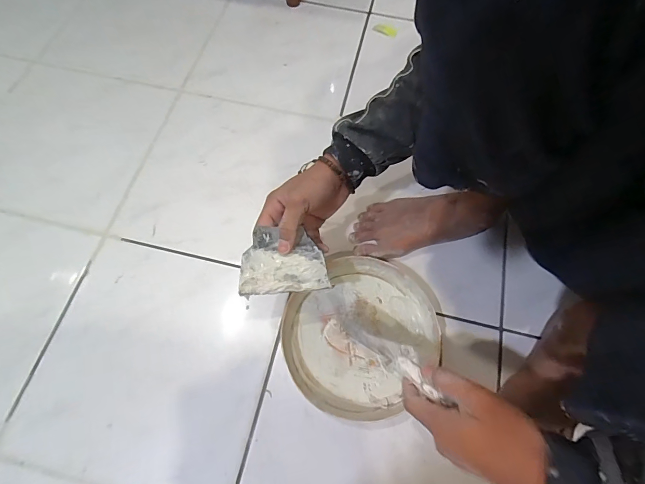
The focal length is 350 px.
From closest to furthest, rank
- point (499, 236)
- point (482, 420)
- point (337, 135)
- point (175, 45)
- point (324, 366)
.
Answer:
point (482, 420) → point (337, 135) → point (324, 366) → point (499, 236) → point (175, 45)

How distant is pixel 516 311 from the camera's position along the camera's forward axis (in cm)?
50.7

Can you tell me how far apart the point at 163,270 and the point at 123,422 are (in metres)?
0.20

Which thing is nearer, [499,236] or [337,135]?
[337,135]

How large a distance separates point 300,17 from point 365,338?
652 millimetres

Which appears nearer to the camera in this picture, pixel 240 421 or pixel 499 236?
pixel 240 421

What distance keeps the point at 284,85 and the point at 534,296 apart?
21.72 inches

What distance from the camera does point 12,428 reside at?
434 mm

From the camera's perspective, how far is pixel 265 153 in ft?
2.00

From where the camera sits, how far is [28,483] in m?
0.42

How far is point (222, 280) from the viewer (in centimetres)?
51.5

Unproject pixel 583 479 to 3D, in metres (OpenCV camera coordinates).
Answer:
(0.185, 0.168, 0.250)

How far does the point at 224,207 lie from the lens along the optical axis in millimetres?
568

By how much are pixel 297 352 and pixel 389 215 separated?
0.796 ft

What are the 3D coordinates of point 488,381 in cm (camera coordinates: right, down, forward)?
(21.9, 18.4, 46.8)

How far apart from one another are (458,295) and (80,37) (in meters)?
0.84

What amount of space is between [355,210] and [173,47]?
0.48 m

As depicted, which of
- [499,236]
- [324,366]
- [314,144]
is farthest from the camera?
[314,144]

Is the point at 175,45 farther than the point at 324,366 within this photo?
Yes

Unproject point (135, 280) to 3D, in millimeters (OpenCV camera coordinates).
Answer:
(-270, 56, 513)

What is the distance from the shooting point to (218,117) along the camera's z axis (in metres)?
0.63

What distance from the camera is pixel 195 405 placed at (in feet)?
1.49

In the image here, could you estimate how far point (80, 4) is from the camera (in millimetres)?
731
